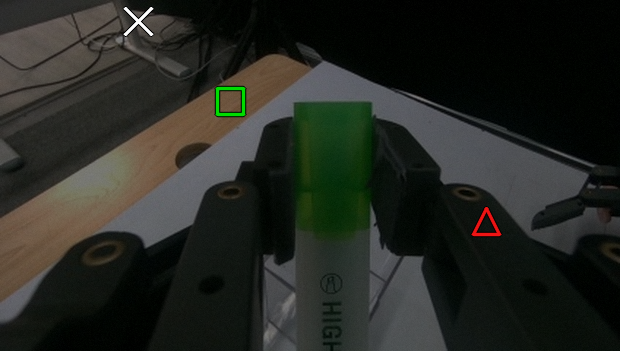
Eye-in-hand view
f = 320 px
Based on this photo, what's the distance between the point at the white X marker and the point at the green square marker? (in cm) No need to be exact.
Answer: My estimate is 180 cm.
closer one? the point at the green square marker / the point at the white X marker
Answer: The point at the green square marker is closer.
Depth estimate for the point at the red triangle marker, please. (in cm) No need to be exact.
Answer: The depth is 7 cm.
